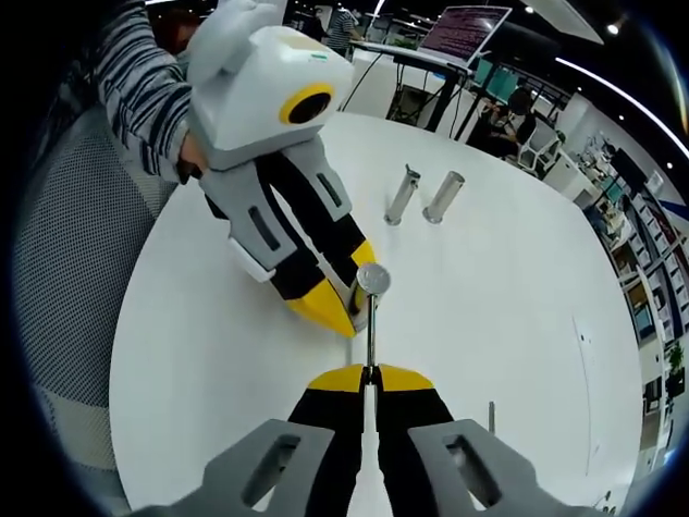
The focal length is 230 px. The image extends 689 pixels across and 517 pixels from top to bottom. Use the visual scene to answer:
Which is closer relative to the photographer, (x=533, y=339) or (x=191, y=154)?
(x=191, y=154)

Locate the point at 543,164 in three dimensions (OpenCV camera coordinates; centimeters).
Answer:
(281.6, -138.3, 216.5)

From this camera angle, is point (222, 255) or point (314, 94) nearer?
point (314, 94)

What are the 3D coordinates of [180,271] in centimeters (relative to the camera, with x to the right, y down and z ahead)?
(-14.7, 1.0, 16.7)

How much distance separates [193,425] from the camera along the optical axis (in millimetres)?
103

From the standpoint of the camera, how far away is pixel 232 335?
0.488ft

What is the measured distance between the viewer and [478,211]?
11.53 inches

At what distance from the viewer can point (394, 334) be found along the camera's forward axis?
0.171 metres

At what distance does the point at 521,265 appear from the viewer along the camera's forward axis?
24.9 cm

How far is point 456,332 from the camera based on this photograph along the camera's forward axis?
180 mm

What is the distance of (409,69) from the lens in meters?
1.301

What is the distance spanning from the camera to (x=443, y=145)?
16.13 inches

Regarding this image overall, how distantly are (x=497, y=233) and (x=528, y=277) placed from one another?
0.253 feet

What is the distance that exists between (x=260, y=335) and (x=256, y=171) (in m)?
0.111

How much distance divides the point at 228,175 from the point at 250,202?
2.0 centimetres

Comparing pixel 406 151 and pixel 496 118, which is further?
pixel 496 118

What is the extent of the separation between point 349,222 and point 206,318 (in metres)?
0.131

